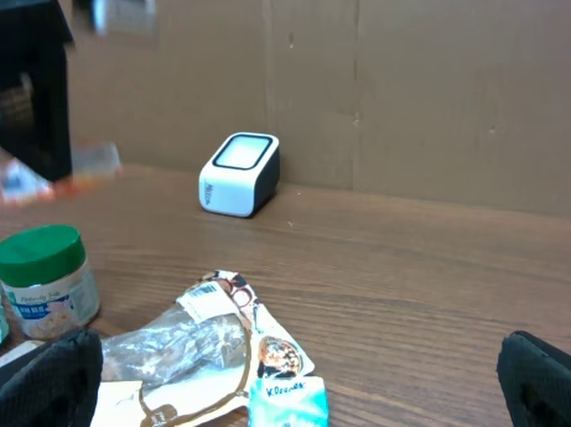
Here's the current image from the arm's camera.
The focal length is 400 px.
<question>Which of the gripper's sides, left or right, faces the jar from the wrist camera's view?</question>
<answer>left</answer>
<question>If the arm was aimed at the teal pack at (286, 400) but stopped at the jar, on which side of its target did it miss, right or left?</question>
<answer>left</answer>
<question>Scanning the photo from top to bottom, do you reach the jar before the teal pack?</question>
<answer>yes</answer>
